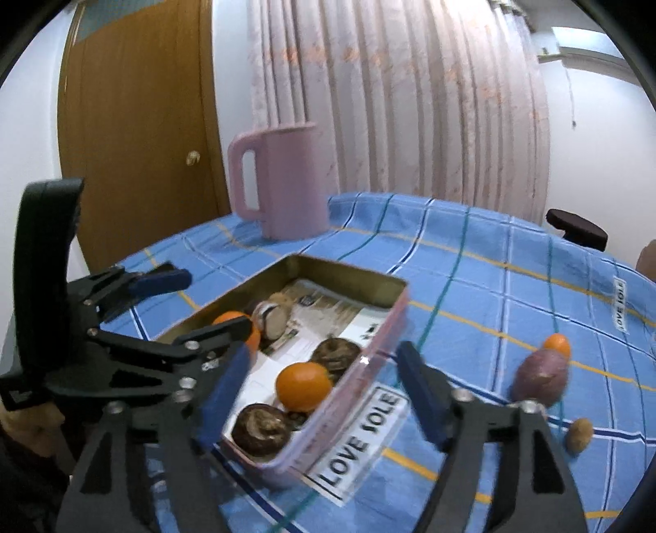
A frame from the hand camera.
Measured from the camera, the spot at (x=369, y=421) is 155 mm away.
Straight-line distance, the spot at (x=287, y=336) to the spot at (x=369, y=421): 116 mm.
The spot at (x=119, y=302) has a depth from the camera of 134 mm.
